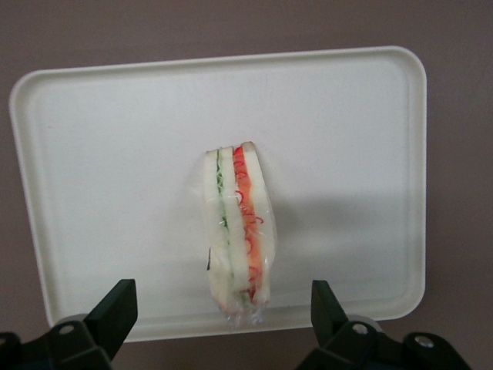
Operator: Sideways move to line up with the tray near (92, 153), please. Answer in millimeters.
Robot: Around 135 millimeters to the left.
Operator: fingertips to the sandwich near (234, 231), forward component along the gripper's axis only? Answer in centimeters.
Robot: The sandwich near (234, 231): 5.9 centimeters.
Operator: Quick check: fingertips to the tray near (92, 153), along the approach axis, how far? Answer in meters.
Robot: About 0.131 meters, forward only.
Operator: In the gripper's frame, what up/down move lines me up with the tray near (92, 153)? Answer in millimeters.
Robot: The gripper should go 65 millimeters up.
